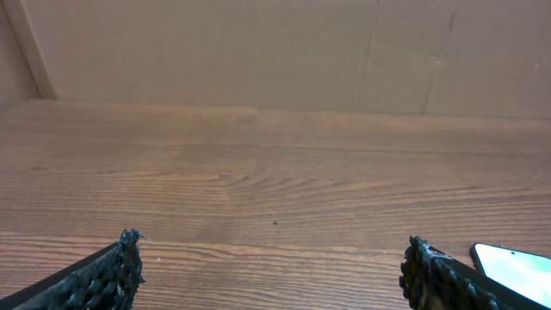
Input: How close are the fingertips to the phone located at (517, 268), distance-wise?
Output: 312 millimetres
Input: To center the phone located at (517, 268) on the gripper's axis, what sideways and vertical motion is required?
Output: right: 241 millimetres and down: 150 millimetres
